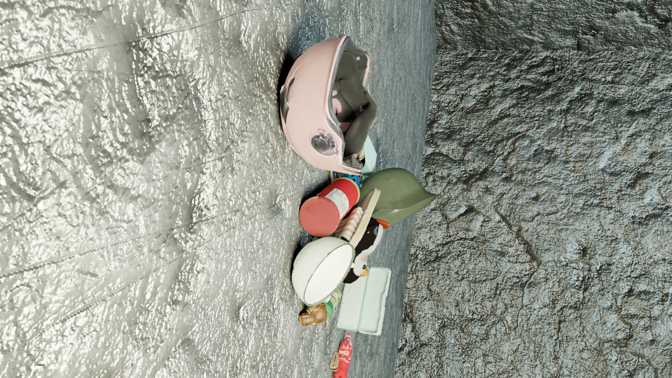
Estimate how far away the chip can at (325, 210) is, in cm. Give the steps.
Edge pixels: (349, 178), (307, 233)
Physical size across the line of sight ~ 15.5 cm
Size in the image = sqrt((349 - 307)**2 + (233 - 178)**2) = 69 px
Focal length ~ 480 px
Depth = focal length * physical size / size in the image = 480 * 15.5 / 69 = 107.8 cm
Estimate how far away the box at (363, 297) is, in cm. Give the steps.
Edge pixels: (372, 267), (361, 333)
Physical size across the line of sight ~ 19.7 cm
Size in the image = sqrt((372 - 361)**2 + (333 - 267)**2) = 67 px
Depth = focal length * physical size / size in the image = 480 * 19.7 / 67 = 141.1 cm
